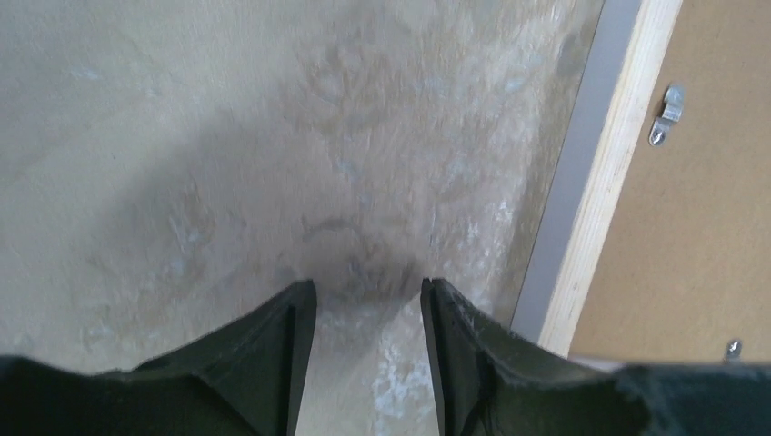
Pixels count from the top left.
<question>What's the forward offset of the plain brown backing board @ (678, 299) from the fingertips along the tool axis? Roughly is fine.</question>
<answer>13 mm from the fingertips.</answer>
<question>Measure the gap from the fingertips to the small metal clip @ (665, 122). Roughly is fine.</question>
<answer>The fingertips are 137 mm from the small metal clip @ (665, 122).</answer>
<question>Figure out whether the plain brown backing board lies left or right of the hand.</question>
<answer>Pretty sure it's right.</answer>
